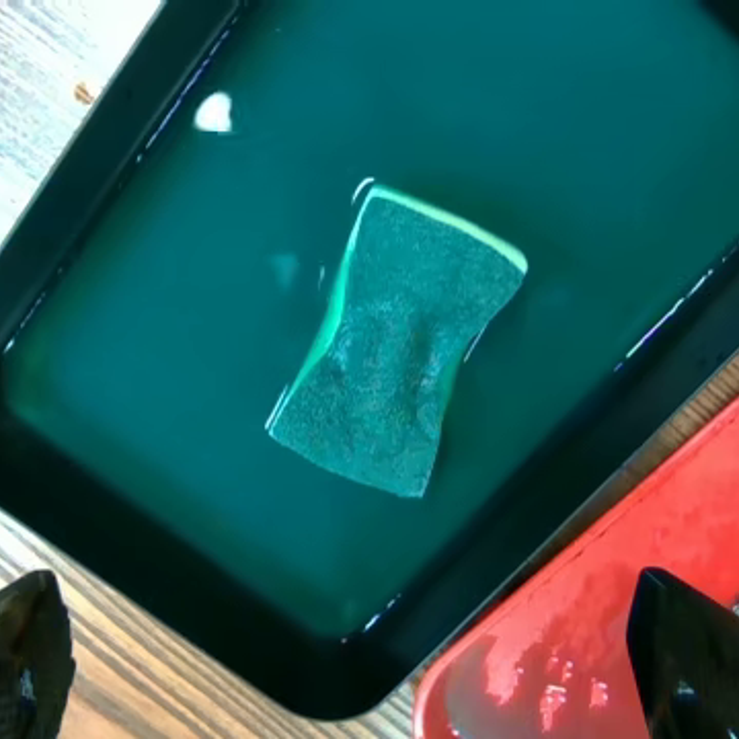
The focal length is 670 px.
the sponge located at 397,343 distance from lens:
21.2 centimetres.
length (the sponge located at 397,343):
9.4 centimetres.
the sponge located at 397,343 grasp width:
4.7 centimetres.
